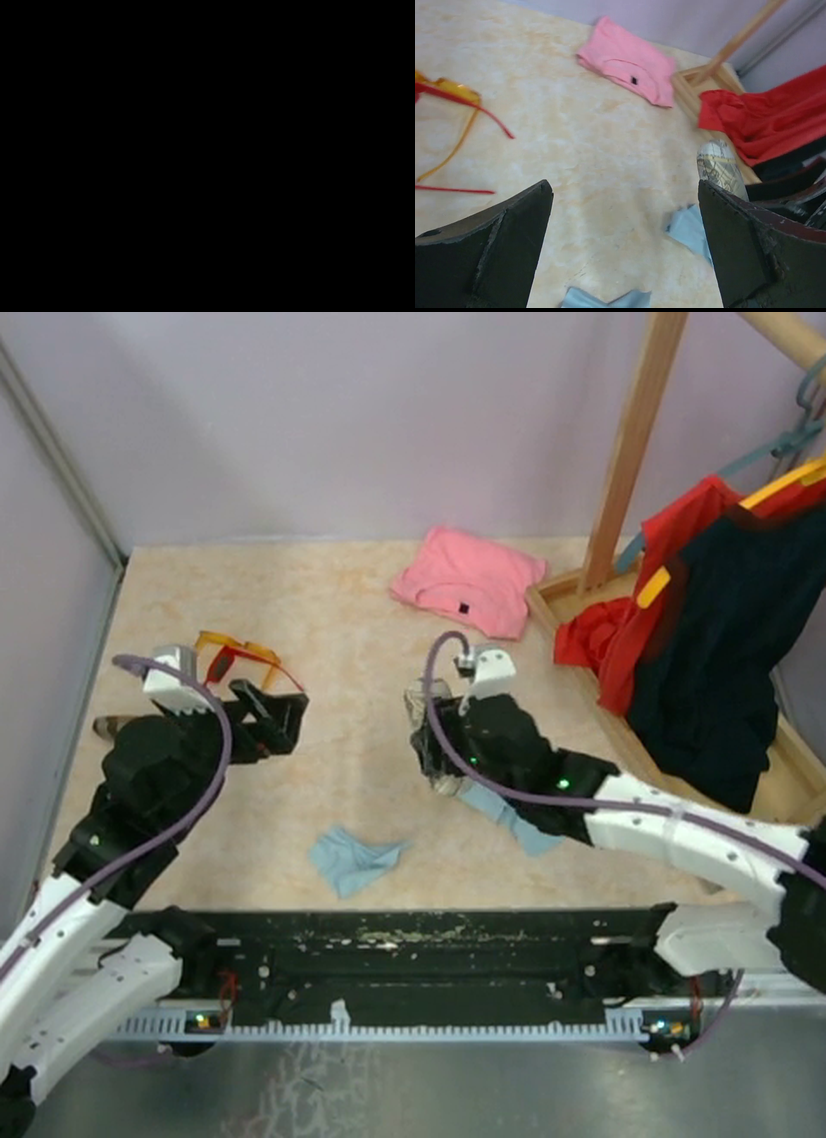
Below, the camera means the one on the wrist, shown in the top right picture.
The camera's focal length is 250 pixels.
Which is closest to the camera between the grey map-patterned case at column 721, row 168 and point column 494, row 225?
point column 494, row 225
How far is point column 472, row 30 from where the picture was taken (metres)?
0.469
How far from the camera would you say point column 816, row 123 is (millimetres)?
415
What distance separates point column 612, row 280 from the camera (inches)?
15.0
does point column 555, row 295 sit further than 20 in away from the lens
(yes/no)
No
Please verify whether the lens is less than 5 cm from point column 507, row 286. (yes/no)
No
